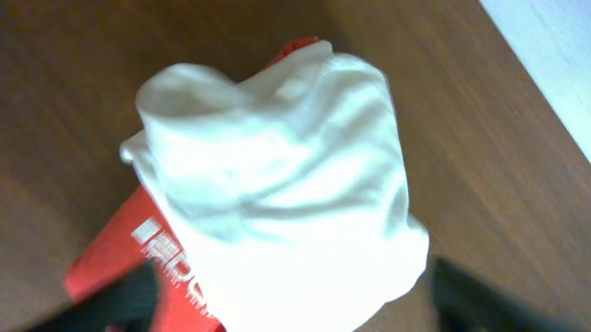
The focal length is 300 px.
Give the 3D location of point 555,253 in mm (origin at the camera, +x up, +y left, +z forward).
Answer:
(-104, -311, 355)

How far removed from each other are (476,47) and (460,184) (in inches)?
5.92

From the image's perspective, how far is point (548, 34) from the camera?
0.967 feet

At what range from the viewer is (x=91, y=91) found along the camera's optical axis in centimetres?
22.5

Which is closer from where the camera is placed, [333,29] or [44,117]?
[44,117]

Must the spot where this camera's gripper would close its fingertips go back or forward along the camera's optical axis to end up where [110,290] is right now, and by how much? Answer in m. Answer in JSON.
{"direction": "back", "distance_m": 0.024}

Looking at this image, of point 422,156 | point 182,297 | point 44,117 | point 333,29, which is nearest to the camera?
point 182,297

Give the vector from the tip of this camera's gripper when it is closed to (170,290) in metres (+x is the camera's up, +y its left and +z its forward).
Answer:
(-0.047, 0.082, 0.100)

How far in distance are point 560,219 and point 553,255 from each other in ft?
0.144

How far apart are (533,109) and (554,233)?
0.151 meters

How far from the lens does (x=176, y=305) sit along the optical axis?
7.74 inches

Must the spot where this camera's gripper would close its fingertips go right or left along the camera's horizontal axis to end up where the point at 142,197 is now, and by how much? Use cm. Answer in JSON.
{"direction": "left", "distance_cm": 10.2}

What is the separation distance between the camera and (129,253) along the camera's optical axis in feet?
0.641

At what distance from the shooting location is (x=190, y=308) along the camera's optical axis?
0.198 meters

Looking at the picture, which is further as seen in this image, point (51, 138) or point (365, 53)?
point (365, 53)

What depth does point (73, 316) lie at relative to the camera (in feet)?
0.198

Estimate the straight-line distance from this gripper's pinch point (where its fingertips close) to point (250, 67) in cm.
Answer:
20.4

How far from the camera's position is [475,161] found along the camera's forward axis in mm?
323

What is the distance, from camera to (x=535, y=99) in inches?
13.55

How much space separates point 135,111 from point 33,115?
6.8cm

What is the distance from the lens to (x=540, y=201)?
34.8 centimetres

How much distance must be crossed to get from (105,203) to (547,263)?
469 millimetres

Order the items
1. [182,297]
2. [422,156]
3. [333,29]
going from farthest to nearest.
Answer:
[422,156]
[333,29]
[182,297]

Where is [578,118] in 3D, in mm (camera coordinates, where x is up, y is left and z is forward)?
(55, -321, 337)

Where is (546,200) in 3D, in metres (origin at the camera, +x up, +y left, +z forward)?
(-0.040, -0.296, 0.351)

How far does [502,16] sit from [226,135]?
0.335m
